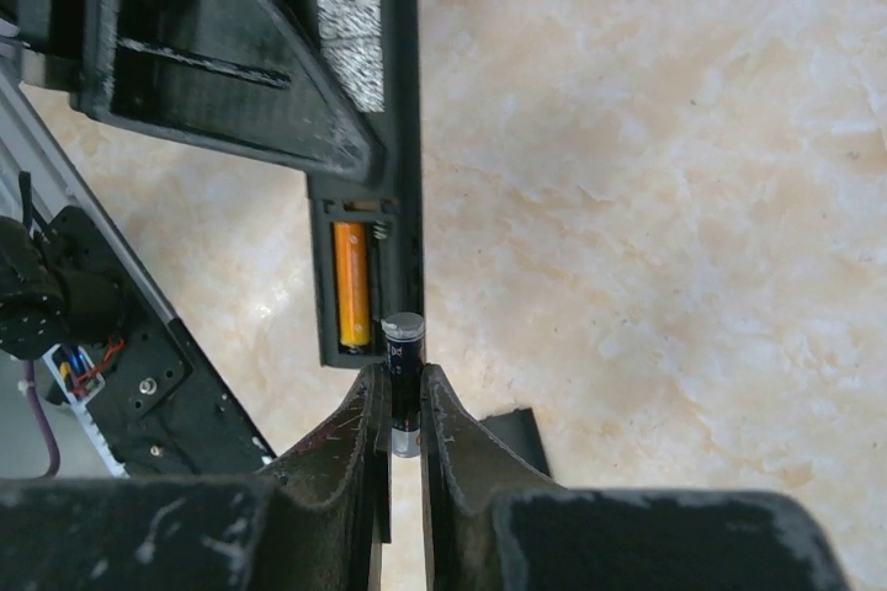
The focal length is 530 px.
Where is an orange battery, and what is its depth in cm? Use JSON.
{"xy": [349, 230], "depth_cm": 17.4}
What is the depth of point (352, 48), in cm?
15.8
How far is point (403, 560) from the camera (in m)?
0.387
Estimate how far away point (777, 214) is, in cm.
34.1
